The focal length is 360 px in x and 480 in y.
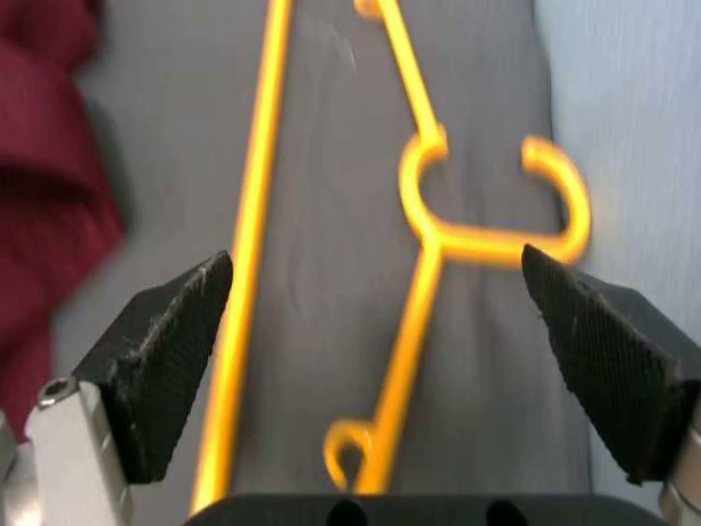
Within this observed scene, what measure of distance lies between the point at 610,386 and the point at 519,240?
14.8 centimetres

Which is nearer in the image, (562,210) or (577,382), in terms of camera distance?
(577,382)

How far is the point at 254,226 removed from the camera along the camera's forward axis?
0.713ft

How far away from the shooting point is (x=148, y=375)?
7.9cm

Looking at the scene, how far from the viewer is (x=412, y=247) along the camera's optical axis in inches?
8.82

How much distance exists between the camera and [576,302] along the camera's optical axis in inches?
3.79

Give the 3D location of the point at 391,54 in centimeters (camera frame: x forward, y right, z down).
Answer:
(26.9, 3.4, -12.0)

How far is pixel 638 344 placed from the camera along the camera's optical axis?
76 millimetres

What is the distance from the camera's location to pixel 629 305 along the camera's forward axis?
0.285 ft

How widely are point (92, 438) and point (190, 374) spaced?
0.03 m

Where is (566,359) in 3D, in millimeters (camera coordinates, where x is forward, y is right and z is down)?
(102, 63, 20)

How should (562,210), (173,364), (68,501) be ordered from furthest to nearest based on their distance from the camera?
(562,210)
(173,364)
(68,501)

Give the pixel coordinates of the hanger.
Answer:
(422,236)

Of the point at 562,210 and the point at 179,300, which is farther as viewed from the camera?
the point at 562,210

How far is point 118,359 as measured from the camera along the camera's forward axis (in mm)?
75

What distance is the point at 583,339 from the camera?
0.09 m

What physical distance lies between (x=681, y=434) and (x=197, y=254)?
0.712 feet
